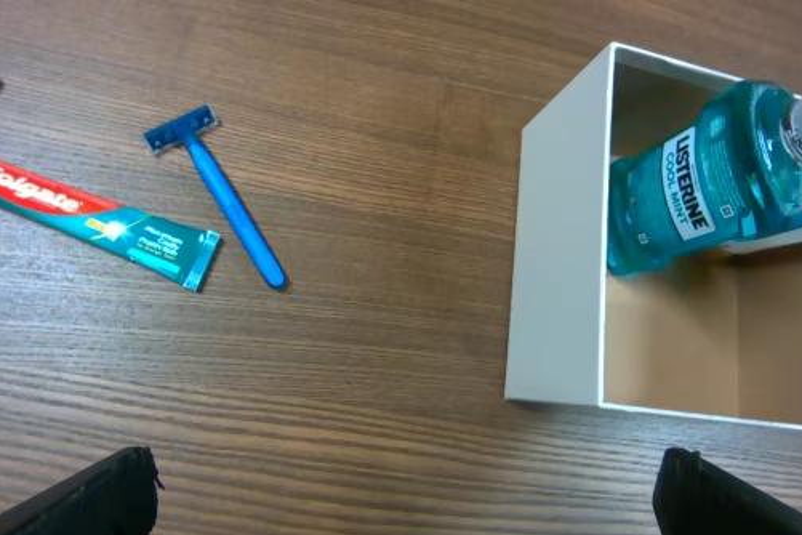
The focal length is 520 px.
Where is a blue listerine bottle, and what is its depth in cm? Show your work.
Location: (719, 186)
Opposite edges: (734, 85), (777, 233)
Size in the image = sqrt((777 - 734)^2 + (233 - 85)^2) = 154 px
Real size: about 7.3 cm
Depth = focal length * real size / size in the image = 520 * 7.3 / 154 = 24.6 cm
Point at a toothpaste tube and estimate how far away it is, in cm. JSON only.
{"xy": [172, 247], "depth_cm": 28.3}
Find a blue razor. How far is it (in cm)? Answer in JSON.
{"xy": [178, 133], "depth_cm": 29.4}
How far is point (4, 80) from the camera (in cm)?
28.6
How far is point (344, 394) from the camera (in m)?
0.302
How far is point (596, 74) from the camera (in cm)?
27.1
